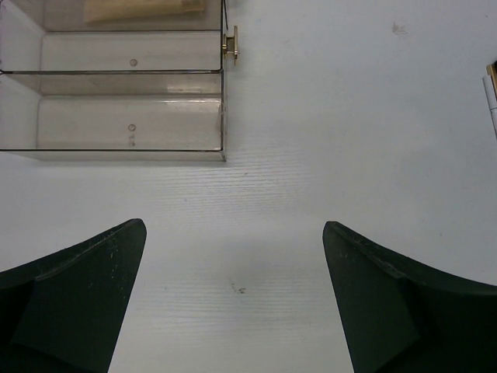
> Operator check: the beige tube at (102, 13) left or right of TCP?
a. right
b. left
b. left
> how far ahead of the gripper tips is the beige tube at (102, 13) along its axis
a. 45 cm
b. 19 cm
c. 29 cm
c. 29 cm
